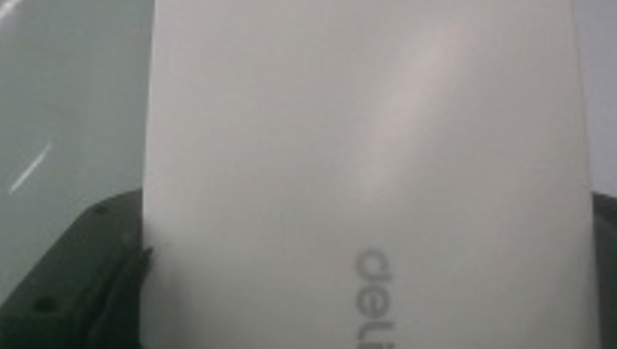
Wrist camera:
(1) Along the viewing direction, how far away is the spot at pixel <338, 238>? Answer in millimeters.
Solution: That's 87 mm.
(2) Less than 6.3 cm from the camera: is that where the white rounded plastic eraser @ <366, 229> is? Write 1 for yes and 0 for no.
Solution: 0
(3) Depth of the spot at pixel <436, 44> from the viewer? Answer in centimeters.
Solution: Estimated at 9.1 cm.
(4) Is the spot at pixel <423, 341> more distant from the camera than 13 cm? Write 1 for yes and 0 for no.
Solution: 0
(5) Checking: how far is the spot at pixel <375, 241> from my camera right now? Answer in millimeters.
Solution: 87 mm.
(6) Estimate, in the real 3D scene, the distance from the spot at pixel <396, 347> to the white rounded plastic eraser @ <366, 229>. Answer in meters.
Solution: ~0.016 m
